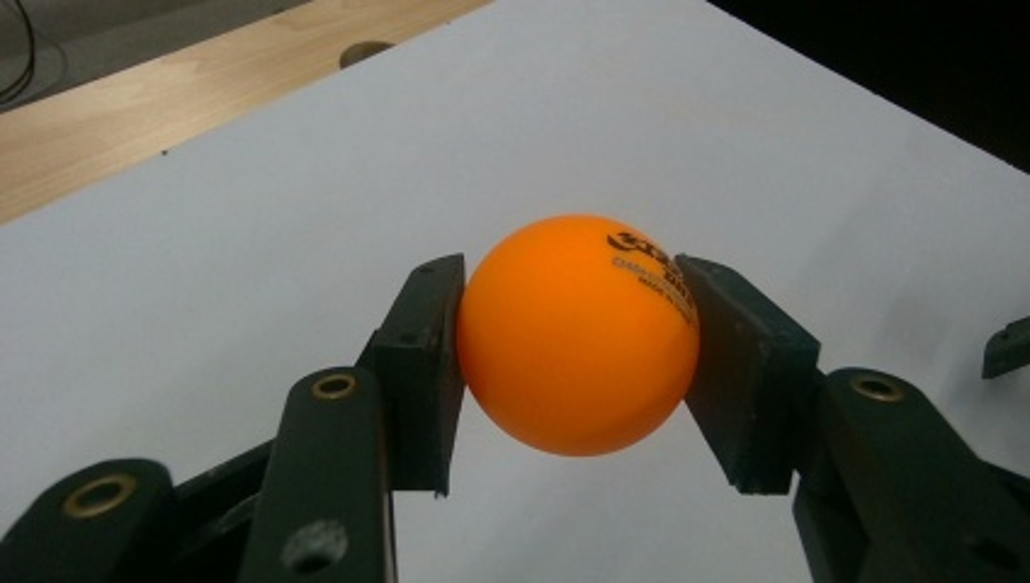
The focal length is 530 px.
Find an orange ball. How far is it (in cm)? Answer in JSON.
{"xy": [576, 312], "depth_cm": 8.1}
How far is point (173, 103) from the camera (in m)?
0.32
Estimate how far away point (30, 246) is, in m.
0.23
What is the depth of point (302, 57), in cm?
35.8
